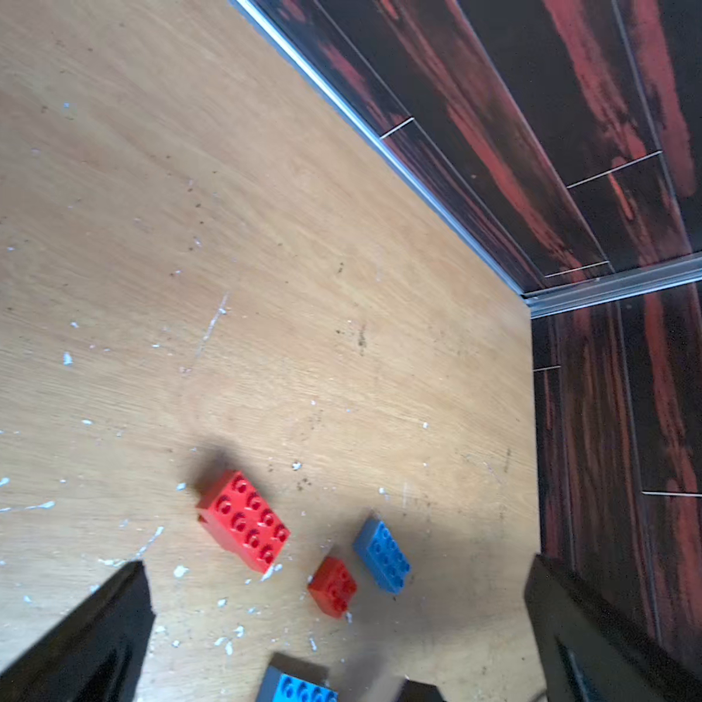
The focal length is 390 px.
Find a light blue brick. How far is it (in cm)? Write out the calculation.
Pixel: (377, 549)
Opposite edges: (363, 528), (403, 587)
Size in pixels = sqrt((403 - 363)**2 + (587 - 528)**2) = 71 px
Real size ~ 7.4 cm
Distance = focal length * real size / size in pixels = 390 * 7.4 / 71 = 40.6 cm
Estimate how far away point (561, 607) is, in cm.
7.5
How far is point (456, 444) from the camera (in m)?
0.56
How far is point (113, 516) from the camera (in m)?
0.25
